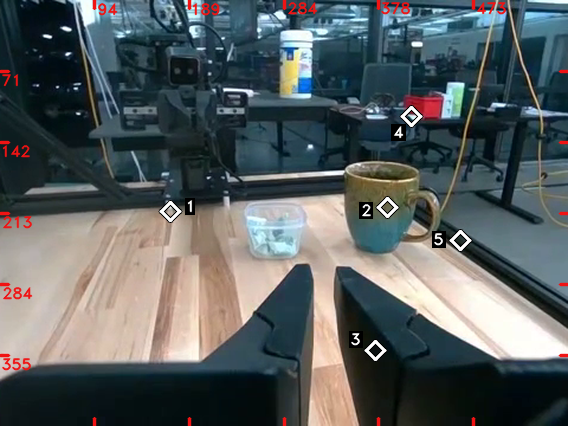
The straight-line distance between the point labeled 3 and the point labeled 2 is 446 mm.
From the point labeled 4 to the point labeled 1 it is 2280 mm.
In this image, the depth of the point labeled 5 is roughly 565 mm.
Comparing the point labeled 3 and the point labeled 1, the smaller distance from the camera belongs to the point labeled 3.
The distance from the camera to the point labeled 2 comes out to 499 mm.
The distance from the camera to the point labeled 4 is 2605 mm.
